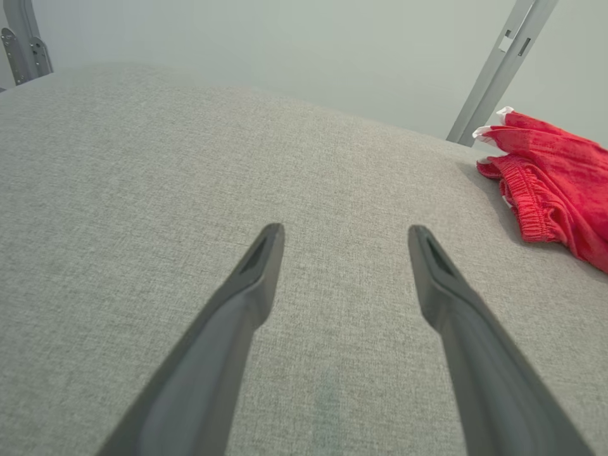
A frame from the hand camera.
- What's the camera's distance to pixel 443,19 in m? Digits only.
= 0.550
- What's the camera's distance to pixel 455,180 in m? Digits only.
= 0.311
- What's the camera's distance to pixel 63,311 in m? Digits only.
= 0.160
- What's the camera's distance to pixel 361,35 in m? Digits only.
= 0.597
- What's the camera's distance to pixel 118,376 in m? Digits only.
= 0.146
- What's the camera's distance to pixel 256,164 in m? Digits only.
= 0.265
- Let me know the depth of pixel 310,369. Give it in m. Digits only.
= 0.159
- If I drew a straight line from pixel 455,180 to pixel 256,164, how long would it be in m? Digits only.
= 0.206
